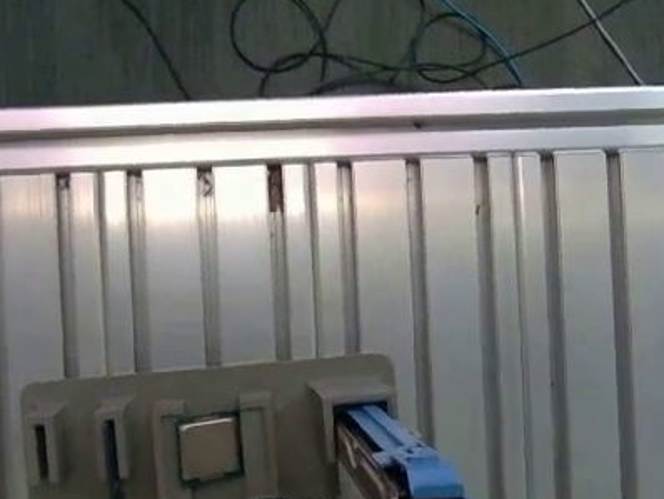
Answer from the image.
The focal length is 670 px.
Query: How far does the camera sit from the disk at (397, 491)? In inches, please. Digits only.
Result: 9.0
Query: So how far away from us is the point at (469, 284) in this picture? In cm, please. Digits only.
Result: 39.6
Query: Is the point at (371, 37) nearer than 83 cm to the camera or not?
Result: nope
